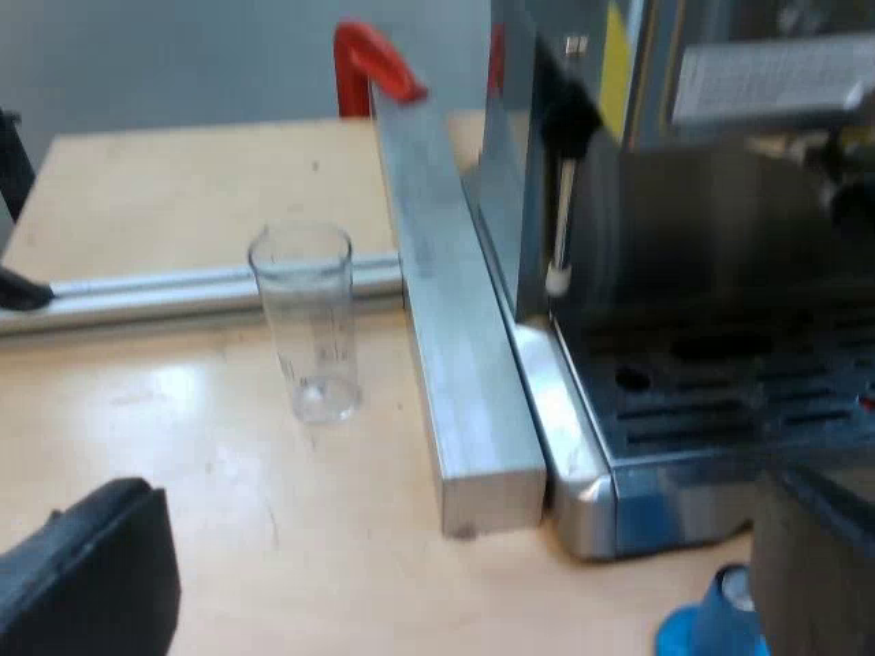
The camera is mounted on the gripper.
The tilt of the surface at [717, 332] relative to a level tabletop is 1 degree.
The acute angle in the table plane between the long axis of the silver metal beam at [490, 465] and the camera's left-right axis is 82 degrees.
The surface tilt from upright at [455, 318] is 89 degrees.
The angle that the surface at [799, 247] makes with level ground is 90 degrees.
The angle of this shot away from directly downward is 48 degrees.
